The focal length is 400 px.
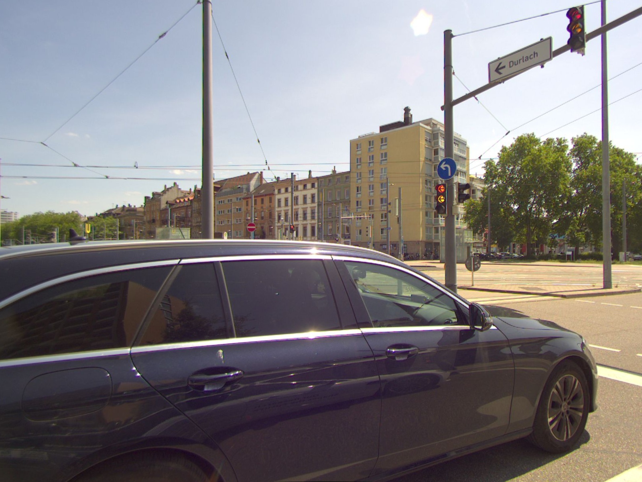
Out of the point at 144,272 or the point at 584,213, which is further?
the point at 584,213

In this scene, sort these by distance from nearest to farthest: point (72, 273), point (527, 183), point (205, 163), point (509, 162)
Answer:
point (72, 273), point (205, 163), point (527, 183), point (509, 162)

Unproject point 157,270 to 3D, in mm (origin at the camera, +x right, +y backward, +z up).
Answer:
(-761, -1856, -132)

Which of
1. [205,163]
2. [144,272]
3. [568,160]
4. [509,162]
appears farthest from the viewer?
[568,160]

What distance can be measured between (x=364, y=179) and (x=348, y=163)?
547 cm

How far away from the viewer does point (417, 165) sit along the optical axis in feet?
223

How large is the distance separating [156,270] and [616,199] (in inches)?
2858

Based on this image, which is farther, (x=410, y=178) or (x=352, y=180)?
(x=352, y=180)

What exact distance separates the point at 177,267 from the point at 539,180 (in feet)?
217

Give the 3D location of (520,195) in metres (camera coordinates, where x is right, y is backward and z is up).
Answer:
(31.21, -61.28, 6.85)

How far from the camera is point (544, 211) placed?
216 feet

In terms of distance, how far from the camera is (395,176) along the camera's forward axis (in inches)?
2800

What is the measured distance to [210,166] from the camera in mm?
9289

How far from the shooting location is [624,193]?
194ft

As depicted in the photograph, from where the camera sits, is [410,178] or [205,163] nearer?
[205,163]

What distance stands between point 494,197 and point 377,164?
21.4m

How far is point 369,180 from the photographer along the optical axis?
7503 centimetres

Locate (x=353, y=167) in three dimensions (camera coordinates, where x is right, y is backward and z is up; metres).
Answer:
(6.38, -77.85, 13.91)

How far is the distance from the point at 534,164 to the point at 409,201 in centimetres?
1992

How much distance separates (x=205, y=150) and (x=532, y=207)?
64.3 m

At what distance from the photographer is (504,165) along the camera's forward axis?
6419 cm

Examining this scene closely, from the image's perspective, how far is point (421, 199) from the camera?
68900 mm

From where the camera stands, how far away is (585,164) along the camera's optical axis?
197 ft
